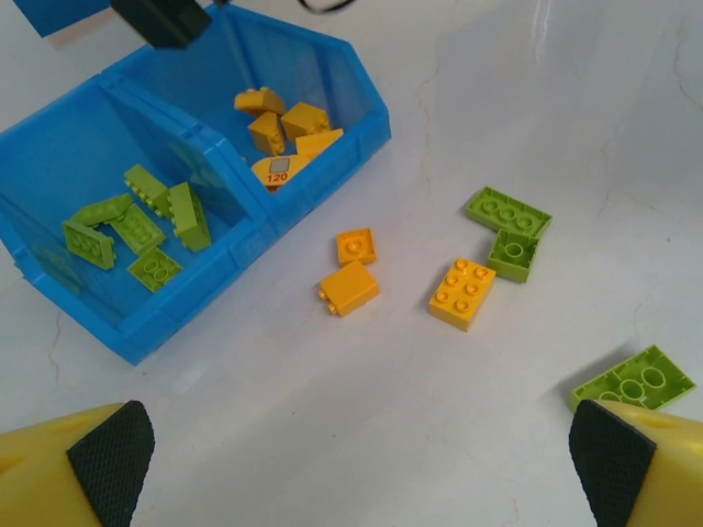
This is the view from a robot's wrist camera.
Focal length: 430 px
The distance from the camera to the surface at 389,96 comes out to 50.0 cm.
The surface at 65,439 lies at roughly 7.3 cm from the camera.
From where the picture was taken, the surface at 197,400 is about 33.0 cm away.
The straight-line distance between the surface at 352,79 and the surface at 268,310 is 21.8 cm.
The camera sees the surface at 198,367 at a depth of 34.5 cm.
